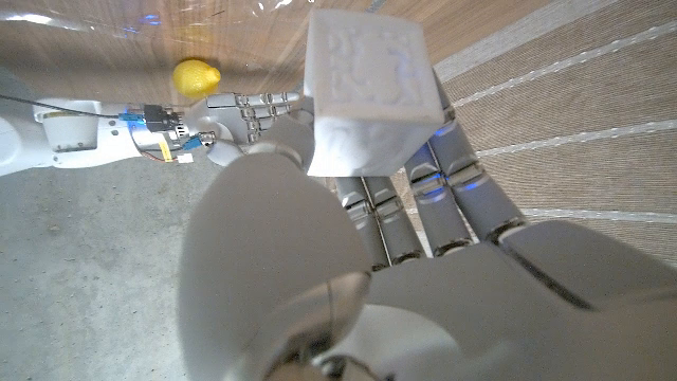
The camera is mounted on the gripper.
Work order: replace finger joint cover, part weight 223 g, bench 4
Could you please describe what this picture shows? A robotic hand holds a pale block with a raised pattern near a wooden surface, with a lemon-like object and a second robotic hand in the background.
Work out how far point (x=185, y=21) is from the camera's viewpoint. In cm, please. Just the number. 30.7
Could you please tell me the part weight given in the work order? 223 g
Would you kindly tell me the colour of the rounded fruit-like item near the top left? Yellow
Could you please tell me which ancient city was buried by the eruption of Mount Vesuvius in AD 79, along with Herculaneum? The city was Pompeii.
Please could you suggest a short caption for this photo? Robotic hand gripping a pale block
